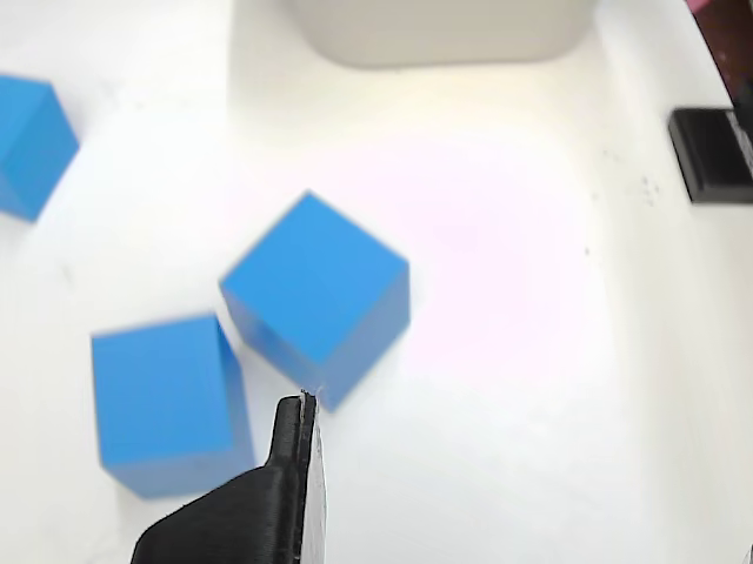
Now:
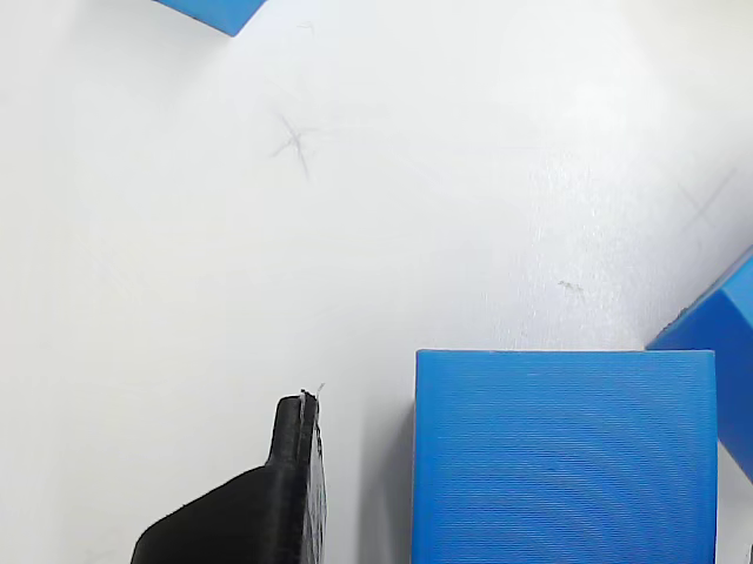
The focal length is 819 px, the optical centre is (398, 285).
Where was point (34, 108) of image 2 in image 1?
out of view
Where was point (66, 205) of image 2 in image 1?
out of view
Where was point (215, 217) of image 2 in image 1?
[36, 308]
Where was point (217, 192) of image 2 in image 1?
[35, 296]
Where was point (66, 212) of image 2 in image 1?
out of view
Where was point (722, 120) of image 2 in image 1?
[276, 209]
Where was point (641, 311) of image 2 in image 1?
[227, 314]
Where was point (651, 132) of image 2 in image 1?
[233, 226]
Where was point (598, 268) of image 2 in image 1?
[203, 298]
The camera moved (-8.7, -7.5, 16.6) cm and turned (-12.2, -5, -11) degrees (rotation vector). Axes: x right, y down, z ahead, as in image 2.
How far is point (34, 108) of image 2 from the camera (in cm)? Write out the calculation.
Match in image 1: out of view, so can't triangulate
Depth ~ 18.1 cm
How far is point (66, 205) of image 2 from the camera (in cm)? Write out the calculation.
Match in image 1: out of view, so can't triangulate
Depth ~ 17.4 cm
